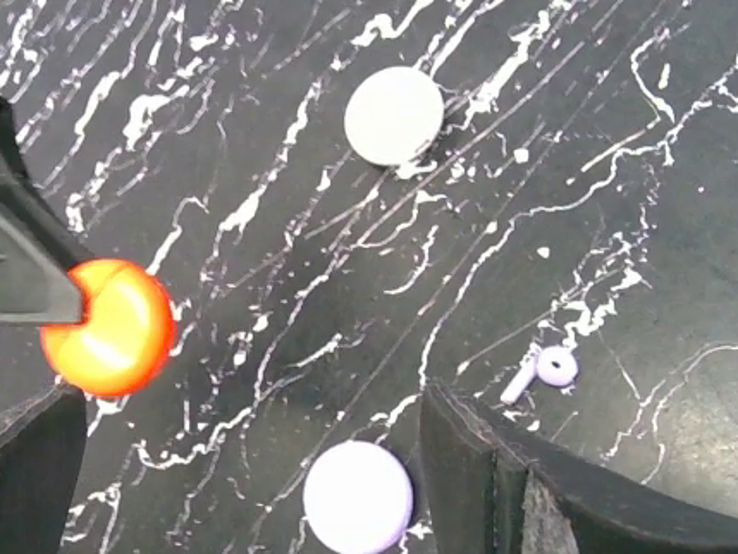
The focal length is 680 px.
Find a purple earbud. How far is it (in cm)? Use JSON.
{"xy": [546, 370], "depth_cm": 27.2}
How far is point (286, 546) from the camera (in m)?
0.324
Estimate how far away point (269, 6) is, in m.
0.419
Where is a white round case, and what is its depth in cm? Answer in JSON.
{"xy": [394, 116], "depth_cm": 33.3}
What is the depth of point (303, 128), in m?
0.381
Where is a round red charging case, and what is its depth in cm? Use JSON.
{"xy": [105, 326], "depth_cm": 23.6}
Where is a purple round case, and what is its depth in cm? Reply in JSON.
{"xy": [356, 498], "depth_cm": 28.8}
